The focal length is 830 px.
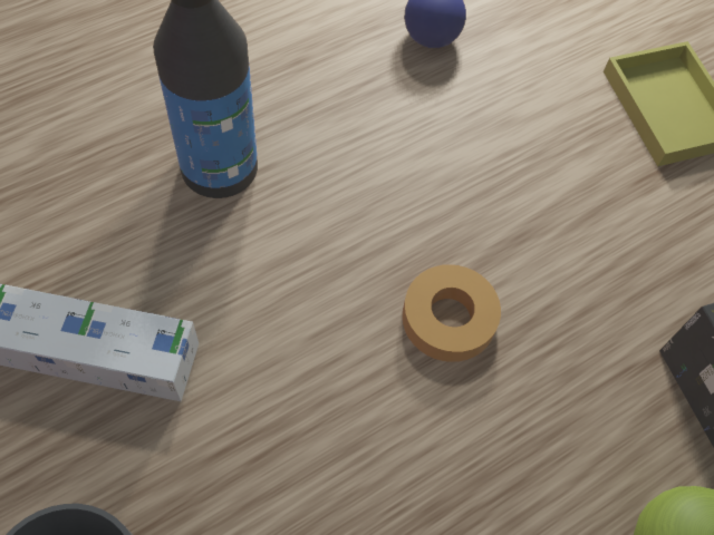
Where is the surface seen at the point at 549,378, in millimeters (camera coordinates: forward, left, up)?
(596, -139, -80)

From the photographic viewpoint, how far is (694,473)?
56.9 centimetres

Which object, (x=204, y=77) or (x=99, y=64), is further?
(x=99, y=64)

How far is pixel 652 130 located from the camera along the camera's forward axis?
0.688 meters

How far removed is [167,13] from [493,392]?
1.102 feet

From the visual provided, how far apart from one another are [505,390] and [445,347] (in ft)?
0.179

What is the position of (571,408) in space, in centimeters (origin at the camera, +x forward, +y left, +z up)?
(58.6, -15.2, -10.0)

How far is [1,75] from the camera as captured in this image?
0.701 meters

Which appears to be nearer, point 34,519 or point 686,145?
point 34,519

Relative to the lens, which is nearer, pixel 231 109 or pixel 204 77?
pixel 204 77

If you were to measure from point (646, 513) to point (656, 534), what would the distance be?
19 mm

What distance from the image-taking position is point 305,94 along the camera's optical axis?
0.709m

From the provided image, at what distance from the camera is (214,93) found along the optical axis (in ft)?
1.794

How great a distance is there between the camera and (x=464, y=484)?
55.6 centimetres

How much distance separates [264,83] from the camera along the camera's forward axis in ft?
2.339

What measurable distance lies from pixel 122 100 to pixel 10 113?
0.090 metres

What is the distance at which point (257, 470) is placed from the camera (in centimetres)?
55.3

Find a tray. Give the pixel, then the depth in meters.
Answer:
[666,100], 0.724 meters
